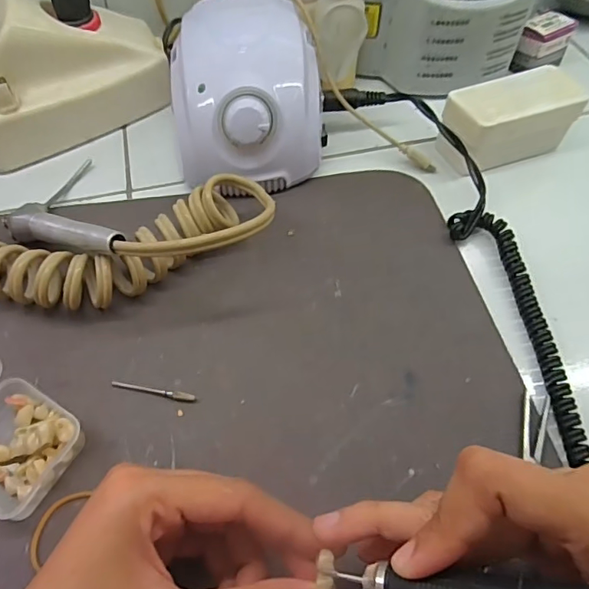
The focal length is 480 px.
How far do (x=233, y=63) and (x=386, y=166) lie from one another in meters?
0.13

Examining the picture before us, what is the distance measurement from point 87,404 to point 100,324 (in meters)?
0.05

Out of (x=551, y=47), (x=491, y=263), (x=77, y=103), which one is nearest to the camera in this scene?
(x=491, y=263)

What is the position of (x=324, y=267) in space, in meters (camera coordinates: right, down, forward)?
(0.017, -0.016, 0.311)

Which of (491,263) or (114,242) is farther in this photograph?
(491,263)

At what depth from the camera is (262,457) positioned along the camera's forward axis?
0.24 m

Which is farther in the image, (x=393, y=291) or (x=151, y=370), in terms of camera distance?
(x=393, y=291)

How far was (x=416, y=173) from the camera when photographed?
36.5 centimetres

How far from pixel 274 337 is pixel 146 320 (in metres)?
0.08

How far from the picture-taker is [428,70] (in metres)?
0.40

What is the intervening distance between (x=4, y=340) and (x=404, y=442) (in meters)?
0.23

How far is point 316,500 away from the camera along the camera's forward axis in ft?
0.75

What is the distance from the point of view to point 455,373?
273 mm

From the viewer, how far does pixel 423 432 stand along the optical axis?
25.2 cm

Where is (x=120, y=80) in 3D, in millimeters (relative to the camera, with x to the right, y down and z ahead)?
(-136, -164, 365)

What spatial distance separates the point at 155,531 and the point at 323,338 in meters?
0.15

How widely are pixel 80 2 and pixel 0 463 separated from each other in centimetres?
32.3

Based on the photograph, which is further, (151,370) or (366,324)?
(366,324)

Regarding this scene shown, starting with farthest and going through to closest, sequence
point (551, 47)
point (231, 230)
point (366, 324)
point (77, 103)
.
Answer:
point (551, 47) > point (77, 103) > point (366, 324) > point (231, 230)

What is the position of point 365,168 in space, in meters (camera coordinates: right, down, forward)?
(0.049, -0.091, 0.367)

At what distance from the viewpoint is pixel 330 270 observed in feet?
1.02

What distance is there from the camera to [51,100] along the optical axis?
1.125 feet

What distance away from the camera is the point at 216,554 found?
197mm
